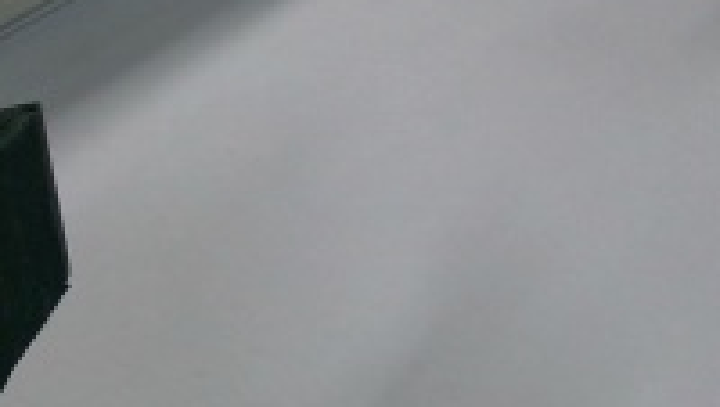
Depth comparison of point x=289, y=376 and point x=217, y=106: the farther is point x=217, y=106.
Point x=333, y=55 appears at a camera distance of 9 in.
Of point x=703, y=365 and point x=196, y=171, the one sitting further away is point x=196, y=171.
